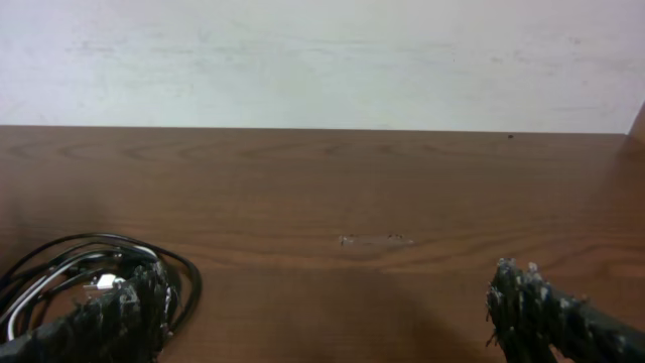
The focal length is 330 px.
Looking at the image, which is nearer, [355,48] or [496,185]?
[496,185]

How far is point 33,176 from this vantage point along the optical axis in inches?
18.40

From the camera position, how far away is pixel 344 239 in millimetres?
360

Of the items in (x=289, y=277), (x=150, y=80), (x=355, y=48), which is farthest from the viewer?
(x=150, y=80)

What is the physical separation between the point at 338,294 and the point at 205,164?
30.7 centimetres

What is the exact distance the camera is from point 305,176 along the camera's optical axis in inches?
18.60

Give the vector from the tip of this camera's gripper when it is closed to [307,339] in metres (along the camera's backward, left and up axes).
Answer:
(-0.165, 0.009, -0.092)

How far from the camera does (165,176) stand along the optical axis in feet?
1.542

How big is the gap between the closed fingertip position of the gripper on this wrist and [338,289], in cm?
21.7

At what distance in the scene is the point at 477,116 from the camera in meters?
0.595

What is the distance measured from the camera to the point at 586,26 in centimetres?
51.7

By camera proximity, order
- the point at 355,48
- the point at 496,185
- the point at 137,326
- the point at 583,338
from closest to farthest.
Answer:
the point at 583,338 < the point at 137,326 < the point at 496,185 < the point at 355,48

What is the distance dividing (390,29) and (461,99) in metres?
0.177

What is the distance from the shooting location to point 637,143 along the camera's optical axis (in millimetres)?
573

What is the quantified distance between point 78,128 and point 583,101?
93.1cm

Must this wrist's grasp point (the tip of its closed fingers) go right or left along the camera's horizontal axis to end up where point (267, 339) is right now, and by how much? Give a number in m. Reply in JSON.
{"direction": "left", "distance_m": 0.041}

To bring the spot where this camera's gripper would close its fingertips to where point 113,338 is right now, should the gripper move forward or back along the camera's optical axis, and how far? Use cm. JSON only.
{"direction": "back", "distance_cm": 2.1}

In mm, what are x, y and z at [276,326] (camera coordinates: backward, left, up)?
(-270, 35, -121)

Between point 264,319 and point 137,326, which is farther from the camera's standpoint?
point 264,319

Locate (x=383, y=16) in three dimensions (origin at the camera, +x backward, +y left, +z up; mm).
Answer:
(-518, -102, 260)

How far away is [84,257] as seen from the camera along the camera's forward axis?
1.023ft

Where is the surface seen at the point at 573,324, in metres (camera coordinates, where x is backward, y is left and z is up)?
(-0.064, -0.050, -0.029)

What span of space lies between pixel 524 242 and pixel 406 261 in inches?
5.52

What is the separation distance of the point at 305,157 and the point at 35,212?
0.358 m

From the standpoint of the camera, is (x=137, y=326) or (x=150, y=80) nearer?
(x=137, y=326)

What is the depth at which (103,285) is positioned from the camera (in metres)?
0.298

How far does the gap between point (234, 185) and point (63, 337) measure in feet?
1.310
